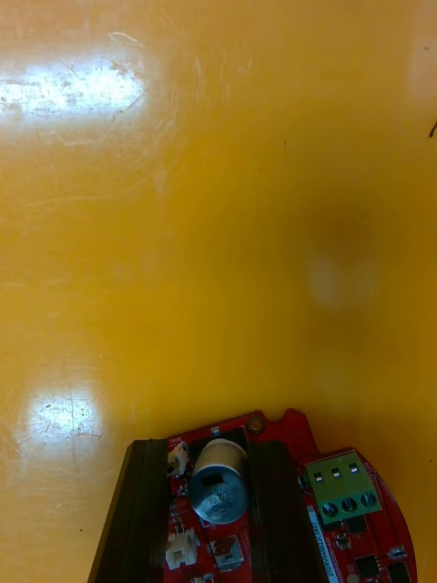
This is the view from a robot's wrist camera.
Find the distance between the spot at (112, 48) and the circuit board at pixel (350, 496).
12.3 cm.

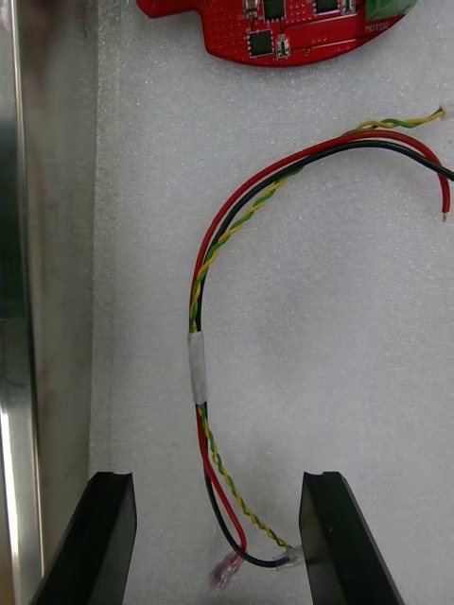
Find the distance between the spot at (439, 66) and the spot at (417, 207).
3.7 cm.

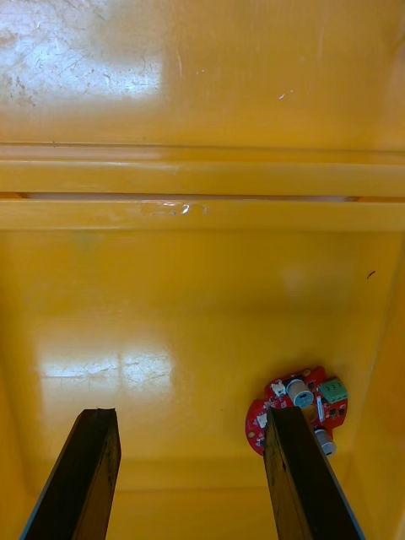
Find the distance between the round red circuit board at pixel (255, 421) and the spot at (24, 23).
30.7 cm.

